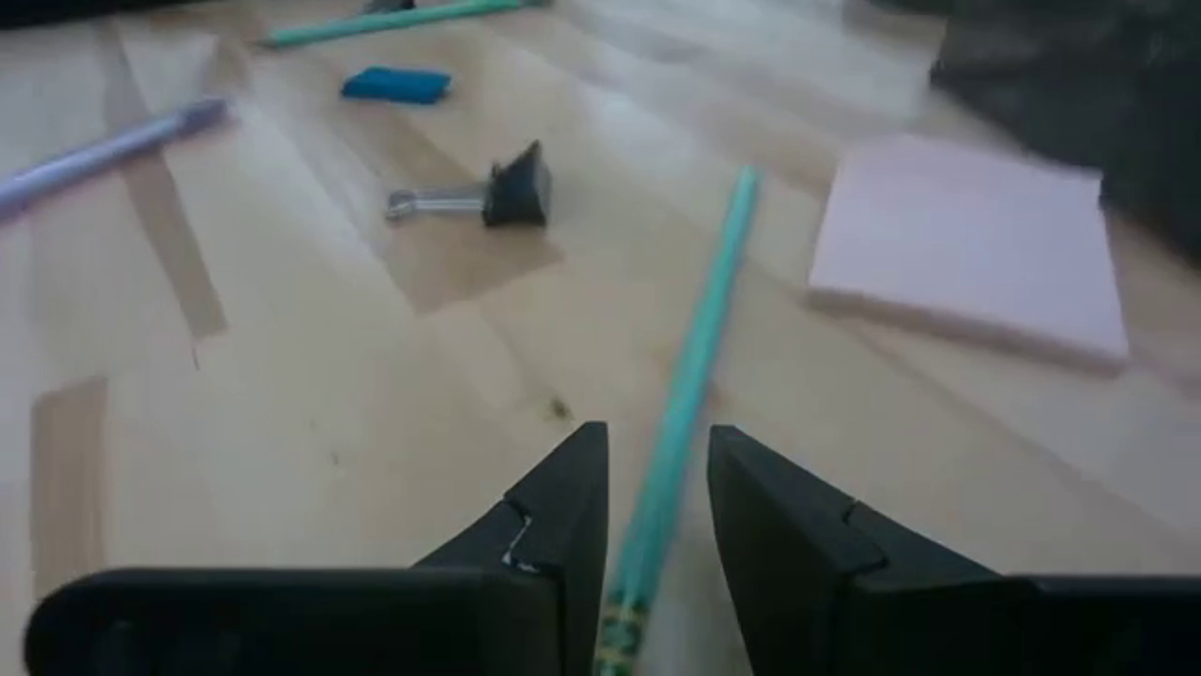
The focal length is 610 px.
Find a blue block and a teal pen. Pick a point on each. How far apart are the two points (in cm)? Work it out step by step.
Blue block: at (381, 83), depth ≈ 27.4 cm
Teal pen: at (319, 36), depth ≈ 34.8 cm
Offset across the image ≈ 8.7 cm
Depth offset = 34.8 - 27.4 = 7.4 cm
Straight-line distance = √(offset across the image² + depth offset²) = √(8.7² + 7.4²) = 11.4 cm
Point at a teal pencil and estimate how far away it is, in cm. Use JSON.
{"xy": [652, 522], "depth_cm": 11.5}
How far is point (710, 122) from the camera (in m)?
0.25
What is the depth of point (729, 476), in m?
0.09
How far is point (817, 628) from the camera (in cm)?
6.5
